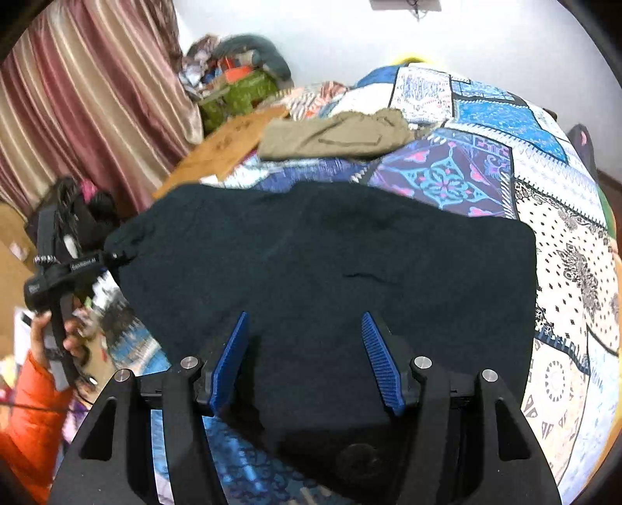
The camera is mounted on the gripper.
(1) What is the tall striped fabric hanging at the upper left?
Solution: A curtain.
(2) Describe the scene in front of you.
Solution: Your gripper is over a bed or similar surface with a patchwork-patterned cover, where a large piece of dark fabric is spread out and a smaller folded one lies beyond it. A striped curtain hangs on the left near a pile of assorted items, and a pale wall is behind. At the lower left, a hand at the end of a bright sleeve is holding a black device.
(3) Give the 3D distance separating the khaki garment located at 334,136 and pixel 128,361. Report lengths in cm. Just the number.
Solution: 48.7
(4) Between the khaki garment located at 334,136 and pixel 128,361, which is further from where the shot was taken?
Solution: khaki garment located at 334,136
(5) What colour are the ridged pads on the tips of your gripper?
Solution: The ridged pads are blue.
